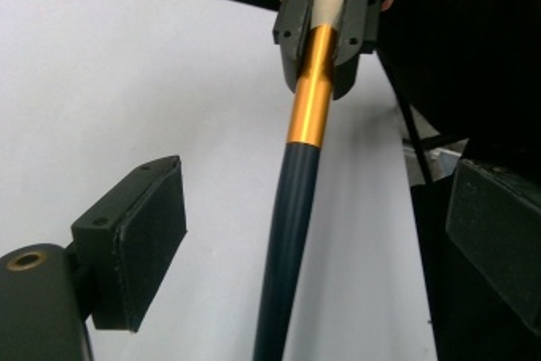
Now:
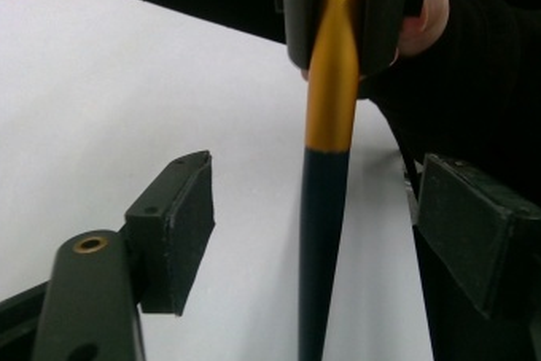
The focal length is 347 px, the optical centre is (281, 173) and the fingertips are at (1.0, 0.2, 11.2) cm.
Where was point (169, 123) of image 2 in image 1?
[167, 98]
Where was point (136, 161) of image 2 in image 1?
[137, 136]
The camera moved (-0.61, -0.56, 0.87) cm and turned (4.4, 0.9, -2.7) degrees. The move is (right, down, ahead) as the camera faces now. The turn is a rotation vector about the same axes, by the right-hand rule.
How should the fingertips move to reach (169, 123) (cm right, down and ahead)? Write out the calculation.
Match in image 1: (167, 98)
Lens distortion: small
With the camera's turn undone = (167, 98) rotated by (-4.4, -0.9, 2.7) degrees = (166, 120)
Disparity in x = 166 - 169 = -3 px, too small to triangulate
Estimated depth: about 31.8 cm
Right of the camera = (x - centre x) * depth / focal length = (169 - 281) * 31.8 / 347 = -10.3 cm
Down from the camera = (y - centre y) * depth / focal length = (123 - 173) * 31.8 / 347 = -4.6 cm
From the fingertips = (right, down, depth) - fingertips = (-10.3, -4.6, 31.8) - (1.0, 0.2, 11.2) = (-11.3, -4.8, 20.6) cm
If I closed now, would that point be between the fingertips? no
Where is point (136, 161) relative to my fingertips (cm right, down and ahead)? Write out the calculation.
Match in image 1: (137, 136)
Lens distortion: small
With the camera's turn undone = (137, 136) rotated by (-4.4, -0.9, 2.7) degrees = (133, 156)
Disparity in y = 156 - 161 = -5 px, too small to triangulate
Estimated depth: about 27.6 cm
Right of the camera: about -11.7 cm
Down from the camera: about -1.0 cm
From the fingertips = (right, down, depth) - fingertips = (-11.7, -1.0, 27.6) - (1.0, 0.2, 11.2) = (-12.7, -1.2, 16.4) cm
If I closed now, would that point be between the fingertips? no
